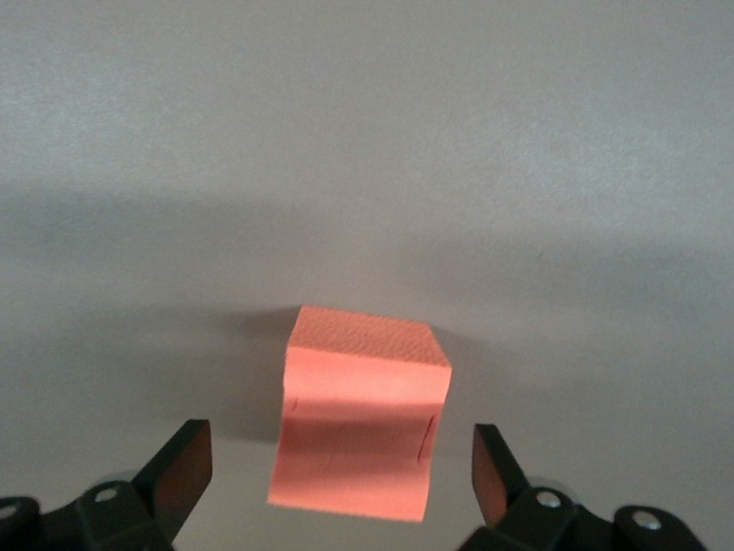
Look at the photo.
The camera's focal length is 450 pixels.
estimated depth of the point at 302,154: 192 millimetres
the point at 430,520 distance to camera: 226 millimetres
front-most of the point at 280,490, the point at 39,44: The point at 280,490
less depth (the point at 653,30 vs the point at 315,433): The point at 315,433
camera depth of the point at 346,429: 153 millimetres
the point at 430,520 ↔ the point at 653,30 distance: 248 millimetres
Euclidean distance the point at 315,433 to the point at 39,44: 191 millimetres
